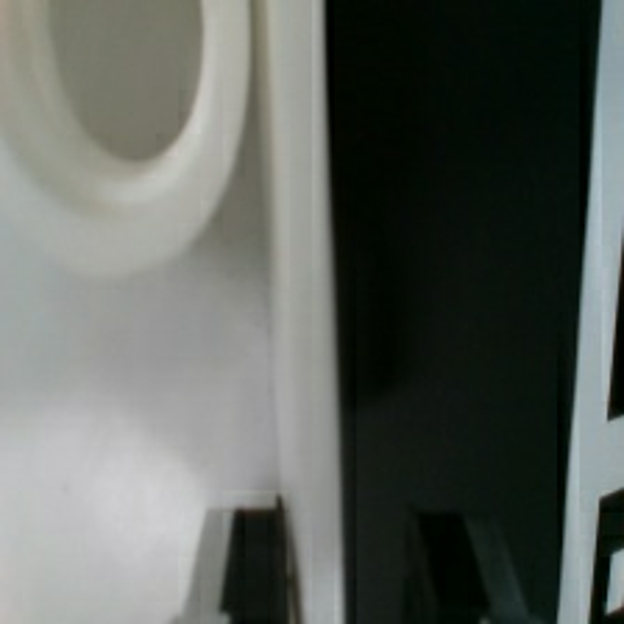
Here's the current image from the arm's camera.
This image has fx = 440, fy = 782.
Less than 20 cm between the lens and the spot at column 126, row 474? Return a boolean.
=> true
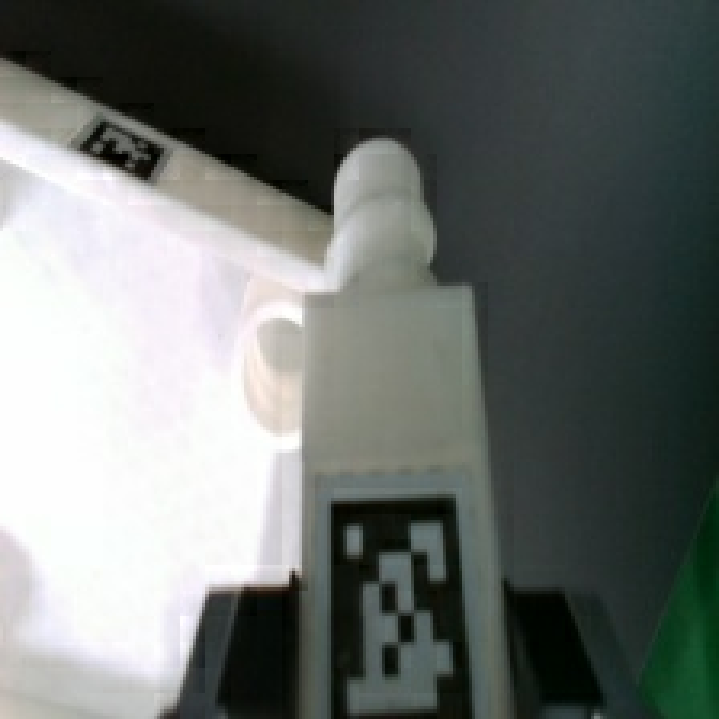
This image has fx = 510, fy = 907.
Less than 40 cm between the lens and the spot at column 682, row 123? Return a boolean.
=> true
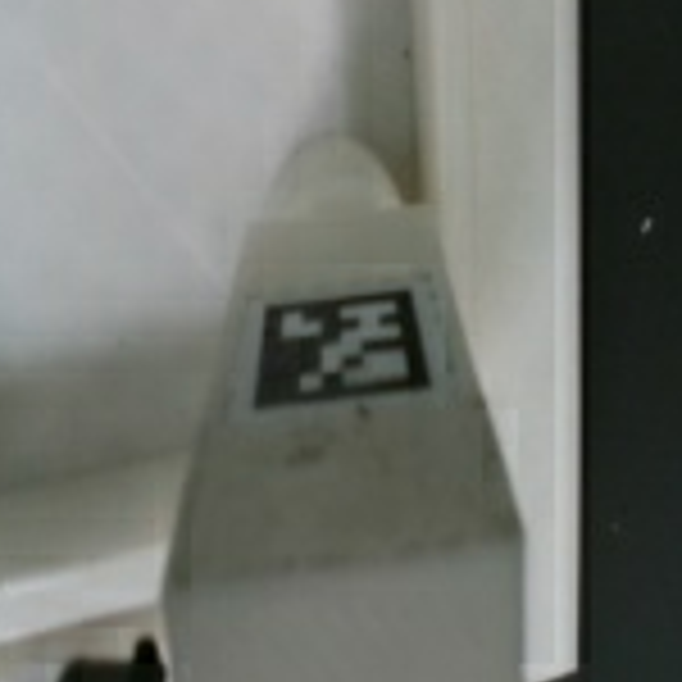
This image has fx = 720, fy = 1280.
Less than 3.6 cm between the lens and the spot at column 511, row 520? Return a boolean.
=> false
